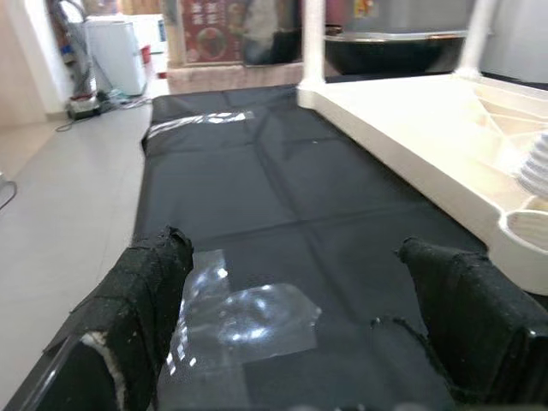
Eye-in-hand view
- distance the point at (194, 15) to the point at (480, 239) (centimeters): 101.5
- the point at (234, 267) distance from viewpoint (centimeters): 26.6
- sensor-to-point at (245, 341) distance (centimeters): 20.8
- depth margin the point at (194, 15) over the point at (282, 387) (centimeters): 83.2
- distance from the point at (245, 341) to the point at (234, 267) (centimeters): 6.9
- sensor-to-point at (323, 106) distance (centimeters): 59.7
- straight-line distance the point at (282, 387) to the point at (265, 296) (centimeters): 6.6
